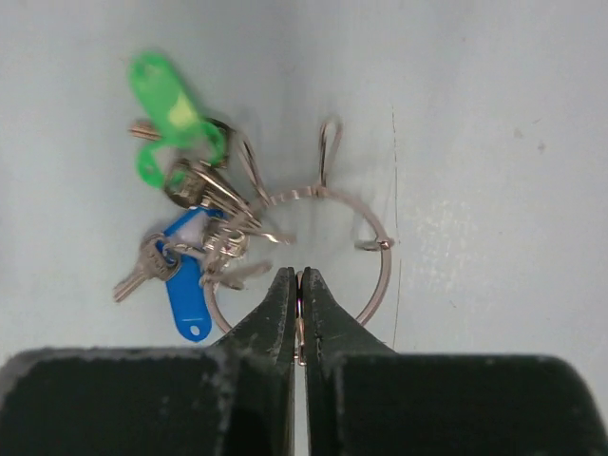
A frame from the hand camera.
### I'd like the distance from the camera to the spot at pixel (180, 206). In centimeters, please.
20.9 centimeters.

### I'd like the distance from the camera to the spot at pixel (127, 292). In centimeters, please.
22.5 centimeters.

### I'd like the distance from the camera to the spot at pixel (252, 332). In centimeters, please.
8.6 centimeters.

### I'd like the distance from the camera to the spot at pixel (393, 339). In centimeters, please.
21.6 centimeters.

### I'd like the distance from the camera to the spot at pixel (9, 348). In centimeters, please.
24.3 centimeters.

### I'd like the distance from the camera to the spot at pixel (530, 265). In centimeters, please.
19.9 centimeters.

